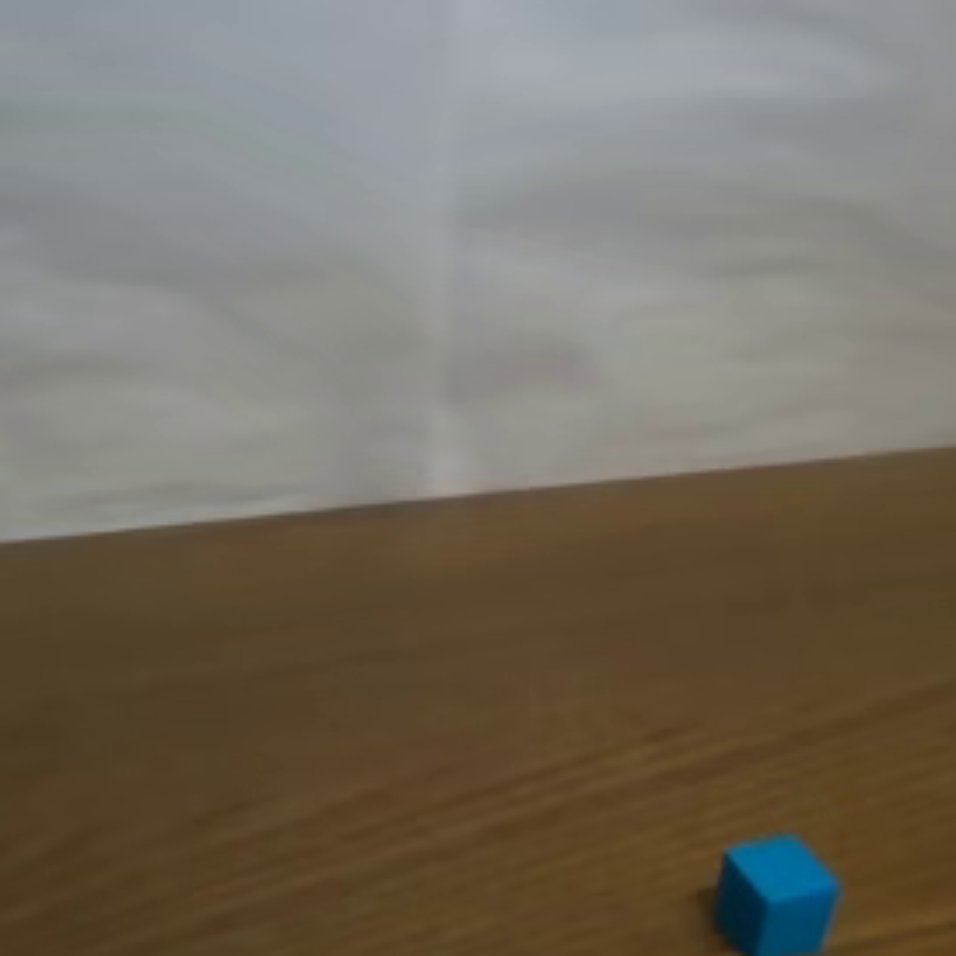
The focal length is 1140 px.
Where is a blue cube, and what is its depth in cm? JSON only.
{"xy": [779, 887], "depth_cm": 35.0}
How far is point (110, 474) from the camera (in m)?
0.62
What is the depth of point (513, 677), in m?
0.51
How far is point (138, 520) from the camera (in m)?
0.64
